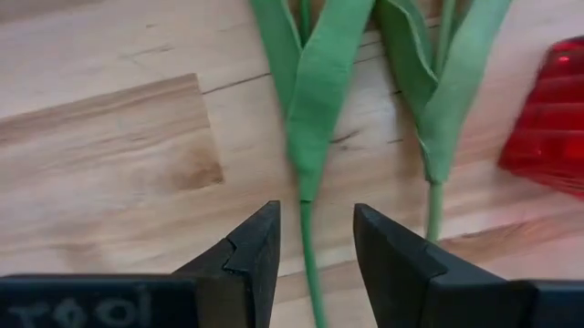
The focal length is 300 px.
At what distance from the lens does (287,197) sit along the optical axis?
0.12m

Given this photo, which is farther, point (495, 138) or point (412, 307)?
point (495, 138)

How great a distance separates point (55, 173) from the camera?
0.12 m

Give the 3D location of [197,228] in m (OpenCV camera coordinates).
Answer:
(-0.040, 0.026, 0.122)

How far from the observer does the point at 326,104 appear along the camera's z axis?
0.10 metres

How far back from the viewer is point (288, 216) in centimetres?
12.2

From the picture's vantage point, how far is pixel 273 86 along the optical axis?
0.11m

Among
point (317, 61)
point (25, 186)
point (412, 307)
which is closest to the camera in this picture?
point (412, 307)

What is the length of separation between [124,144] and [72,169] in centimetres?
2.4

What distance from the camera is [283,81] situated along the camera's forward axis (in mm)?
110

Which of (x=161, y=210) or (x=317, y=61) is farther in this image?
(x=161, y=210)

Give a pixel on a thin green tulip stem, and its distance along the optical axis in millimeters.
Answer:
(310, 265), 123 millimeters

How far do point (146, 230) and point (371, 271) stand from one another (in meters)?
0.09

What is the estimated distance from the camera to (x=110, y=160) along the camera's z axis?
11.7cm

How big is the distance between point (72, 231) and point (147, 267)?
3.4 centimetres

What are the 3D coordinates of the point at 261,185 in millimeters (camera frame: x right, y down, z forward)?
(-13, 8, 120)

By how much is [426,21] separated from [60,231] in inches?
6.63

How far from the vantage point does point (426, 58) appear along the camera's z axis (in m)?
0.10
